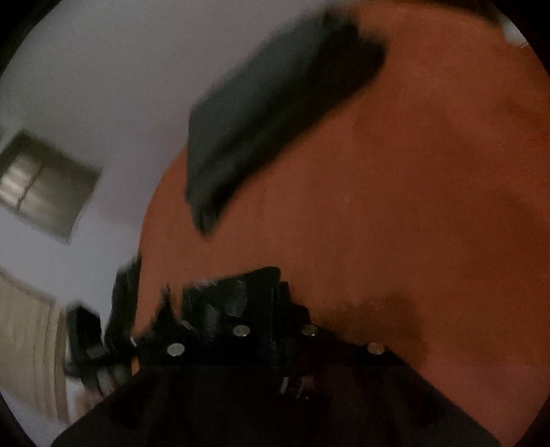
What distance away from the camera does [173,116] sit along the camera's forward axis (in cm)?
84.1

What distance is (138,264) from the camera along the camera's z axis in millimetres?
737

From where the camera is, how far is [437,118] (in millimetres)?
107

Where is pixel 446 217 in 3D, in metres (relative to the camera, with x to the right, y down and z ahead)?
(0.104, -0.008, 0.094)

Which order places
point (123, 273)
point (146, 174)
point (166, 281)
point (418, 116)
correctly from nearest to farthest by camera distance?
point (418, 116) → point (166, 281) → point (123, 273) → point (146, 174)

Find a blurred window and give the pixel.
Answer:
[45,186]

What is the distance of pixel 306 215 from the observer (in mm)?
179

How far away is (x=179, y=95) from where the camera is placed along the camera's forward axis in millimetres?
759

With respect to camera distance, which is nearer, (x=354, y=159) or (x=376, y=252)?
(x=376, y=252)

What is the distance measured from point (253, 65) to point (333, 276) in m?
0.306

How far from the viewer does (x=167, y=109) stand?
0.803 metres

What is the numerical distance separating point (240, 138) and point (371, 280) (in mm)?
227

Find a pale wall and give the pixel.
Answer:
(103, 69)

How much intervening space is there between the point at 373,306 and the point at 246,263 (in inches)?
5.47

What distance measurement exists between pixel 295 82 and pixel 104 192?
1361 millimetres

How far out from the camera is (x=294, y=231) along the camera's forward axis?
0.183 metres

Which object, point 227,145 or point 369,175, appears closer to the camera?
point 369,175

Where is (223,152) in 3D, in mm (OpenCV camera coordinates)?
(-66, -106, 267)

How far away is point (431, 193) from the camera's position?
0.105m
